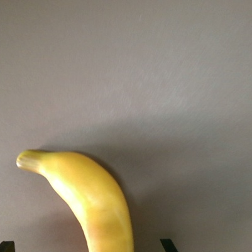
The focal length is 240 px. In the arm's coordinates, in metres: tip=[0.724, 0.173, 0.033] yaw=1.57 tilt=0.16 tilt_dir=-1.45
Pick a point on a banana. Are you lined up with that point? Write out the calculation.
Banana: at (96, 220)
Where the gripper would land: (92, 237)
Error right in the image ≈ 0.003 m
Error up in the image ≈ 0.013 m
Image right, in the arm's axes = (cos(yaw), sin(yaw)) = (cos(1.57), sin(1.57)) = (0.001, 1.000)
Image up, in the arm's axes = (-sin(yaw), cos(yaw)) = (-1.000, 0.001)
Move = error right × image right + error up × image up = 0.003 × (0.001, 1.000) + 0.013 × (-1.000, 0.001) = (-0.013, 0.003) m
New position = tip + move = (0.724, 0.173) + (-0.013, 0.003) = (0.711, 0.176) m
Length of the move = √((-0.013)² + 0.003²) = 0.013 m
Lined up (within 0.02 m)? 0.013 < 0.02, so yes
